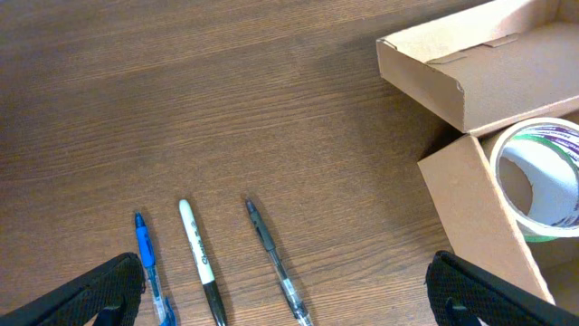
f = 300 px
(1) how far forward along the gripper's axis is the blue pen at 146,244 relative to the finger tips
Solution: Roughly 159 mm.
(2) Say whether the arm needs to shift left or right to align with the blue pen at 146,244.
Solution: Going by the photo, left.
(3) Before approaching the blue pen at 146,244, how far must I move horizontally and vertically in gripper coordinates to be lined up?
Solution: It's 146 mm left and 132 mm down in the gripper's frame.
